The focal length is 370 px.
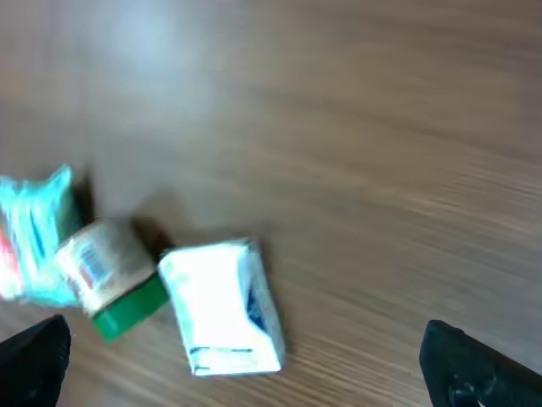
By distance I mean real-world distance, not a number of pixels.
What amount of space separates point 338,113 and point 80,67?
22.7 cm

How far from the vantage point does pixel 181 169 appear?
0.994ft

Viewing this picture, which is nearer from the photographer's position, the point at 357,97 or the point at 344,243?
the point at 357,97

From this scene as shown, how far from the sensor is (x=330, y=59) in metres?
0.259

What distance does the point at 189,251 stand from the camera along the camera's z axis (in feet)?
0.943

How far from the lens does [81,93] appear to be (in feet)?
1.029

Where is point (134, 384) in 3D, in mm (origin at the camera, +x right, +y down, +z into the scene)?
(-138, 184, 361)

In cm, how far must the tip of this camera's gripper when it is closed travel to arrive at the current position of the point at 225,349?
21.8

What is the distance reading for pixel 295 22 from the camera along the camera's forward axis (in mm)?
260

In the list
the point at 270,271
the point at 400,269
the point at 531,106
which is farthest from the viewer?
the point at 270,271

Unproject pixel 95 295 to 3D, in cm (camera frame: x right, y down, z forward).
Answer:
(-13.4, 7.0, 27.0)

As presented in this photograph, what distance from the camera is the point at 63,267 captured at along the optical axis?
27.4 centimetres

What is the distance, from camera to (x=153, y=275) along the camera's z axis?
295 millimetres

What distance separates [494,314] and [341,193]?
13.3 cm

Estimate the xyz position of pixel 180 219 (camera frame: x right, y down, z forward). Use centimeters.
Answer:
(-7.9, 1.4, 31.2)

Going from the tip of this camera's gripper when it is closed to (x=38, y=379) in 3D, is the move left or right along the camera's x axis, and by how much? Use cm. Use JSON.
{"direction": "left", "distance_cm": 4.5}

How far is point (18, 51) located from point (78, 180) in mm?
132

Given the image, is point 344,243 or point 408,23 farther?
point 344,243

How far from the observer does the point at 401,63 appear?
0.249 meters

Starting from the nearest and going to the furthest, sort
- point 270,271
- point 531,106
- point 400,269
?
point 531,106
point 400,269
point 270,271

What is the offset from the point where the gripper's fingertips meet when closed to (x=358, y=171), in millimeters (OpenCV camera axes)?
(69, -58, 174)

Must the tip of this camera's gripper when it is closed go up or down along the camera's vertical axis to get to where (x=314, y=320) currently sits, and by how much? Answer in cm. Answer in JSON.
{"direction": "down", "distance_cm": 6.0}

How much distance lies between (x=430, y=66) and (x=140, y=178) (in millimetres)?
239

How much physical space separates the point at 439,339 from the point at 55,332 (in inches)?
3.63

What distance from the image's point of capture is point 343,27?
9.97 inches

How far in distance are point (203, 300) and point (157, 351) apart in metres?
0.103

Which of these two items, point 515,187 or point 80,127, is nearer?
point 515,187
